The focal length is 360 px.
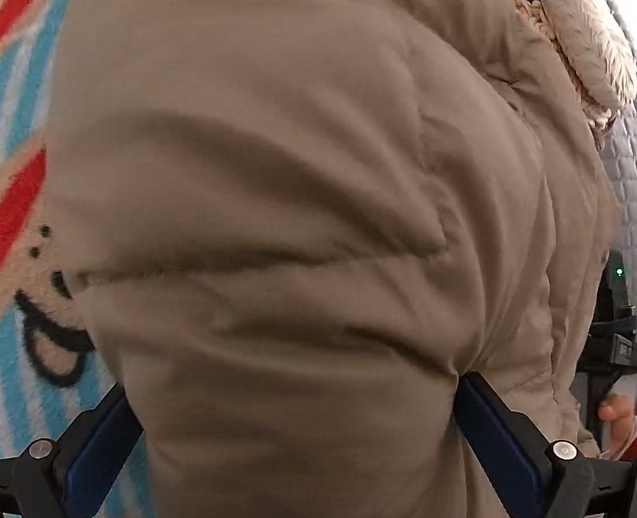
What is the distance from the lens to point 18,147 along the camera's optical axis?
0.087 metres

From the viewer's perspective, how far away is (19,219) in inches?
3.51

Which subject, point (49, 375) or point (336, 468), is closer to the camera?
point (336, 468)

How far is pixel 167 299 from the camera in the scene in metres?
0.068

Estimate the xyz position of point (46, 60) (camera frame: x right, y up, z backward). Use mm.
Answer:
(-103, 78, -91)

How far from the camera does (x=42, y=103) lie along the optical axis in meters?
0.093

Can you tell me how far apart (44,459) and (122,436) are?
0.028 m

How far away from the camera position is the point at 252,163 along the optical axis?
65 millimetres

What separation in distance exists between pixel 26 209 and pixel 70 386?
0.064 meters

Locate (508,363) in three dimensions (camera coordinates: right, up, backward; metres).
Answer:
(0.069, -0.037, -0.111)

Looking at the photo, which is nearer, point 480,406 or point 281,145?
point 281,145

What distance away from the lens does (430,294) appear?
8.0 cm

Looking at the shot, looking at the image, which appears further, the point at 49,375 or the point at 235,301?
the point at 49,375

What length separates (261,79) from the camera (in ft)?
0.214

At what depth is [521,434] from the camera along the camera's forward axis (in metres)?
0.072

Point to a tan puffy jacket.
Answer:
[311,198]

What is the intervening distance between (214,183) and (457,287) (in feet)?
0.199

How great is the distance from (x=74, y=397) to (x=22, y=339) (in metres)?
0.028
